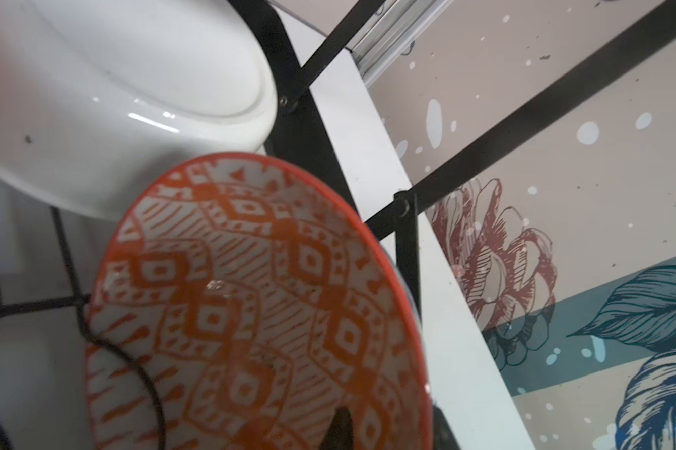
To get to the plain white bowl at 90,68, must the orange-patterned bowl at 248,244 move right or left in the picture?
left
up or down in the image to move the gripper toward the orange-patterned bowl at 248,244?
up
Is 20 mm forward too short, in the sense that the gripper's fingertips would stop short of the plain white bowl at 90,68?
yes
If you start at the plain white bowl at 90,68 and move toward the orange-patterned bowl at 248,244 in the picture, do you go down or up?
down
